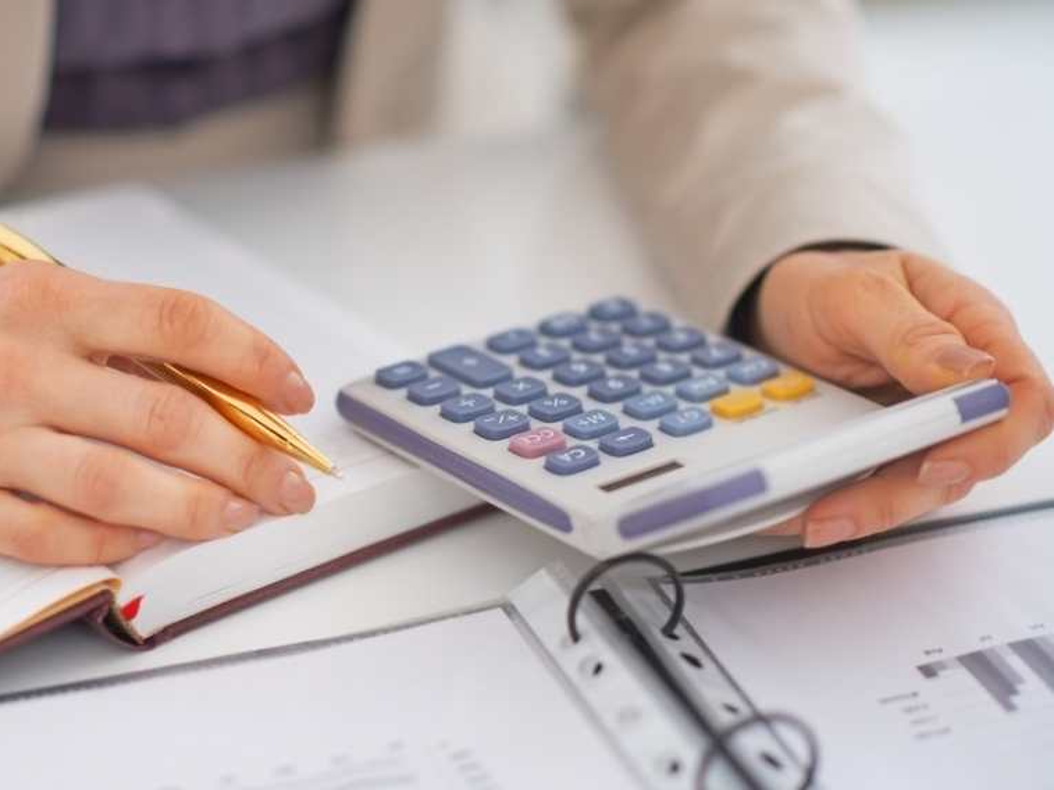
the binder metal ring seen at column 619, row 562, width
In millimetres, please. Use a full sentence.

The binder metal ring seen at column 619, row 562 is roughly 30 millimetres across.

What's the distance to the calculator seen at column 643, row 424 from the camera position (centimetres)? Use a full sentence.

The range from the camera to the calculator seen at column 643, row 424 is 62.5 centimetres.

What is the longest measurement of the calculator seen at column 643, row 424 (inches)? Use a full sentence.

Lengthwise, the calculator seen at column 643, row 424 comes in at around 7.5 inches.

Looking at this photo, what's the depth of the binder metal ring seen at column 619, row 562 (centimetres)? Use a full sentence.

The camera is separated from the binder metal ring seen at column 619, row 562 by 57.3 centimetres.

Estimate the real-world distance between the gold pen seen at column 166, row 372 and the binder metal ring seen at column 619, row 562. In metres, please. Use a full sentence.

The real-world distance between the gold pen seen at column 166, row 372 and the binder metal ring seen at column 619, row 562 is approximately 0.149 metres.

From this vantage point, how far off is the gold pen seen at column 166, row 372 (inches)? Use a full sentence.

The gold pen seen at column 166, row 372 is at a depth of 25.0 inches.

